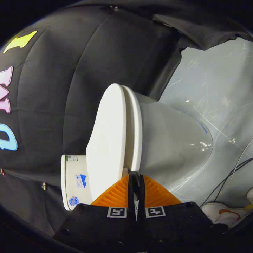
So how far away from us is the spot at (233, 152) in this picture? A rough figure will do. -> 33 centimeters
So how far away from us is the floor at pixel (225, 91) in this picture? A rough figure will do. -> 39 centimeters
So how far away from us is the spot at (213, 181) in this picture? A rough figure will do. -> 36 centimeters
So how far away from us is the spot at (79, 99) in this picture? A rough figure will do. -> 63 centimeters
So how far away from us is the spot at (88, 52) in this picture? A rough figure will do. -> 48 centimeters
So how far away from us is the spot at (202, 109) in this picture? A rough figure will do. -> 51 centimeters
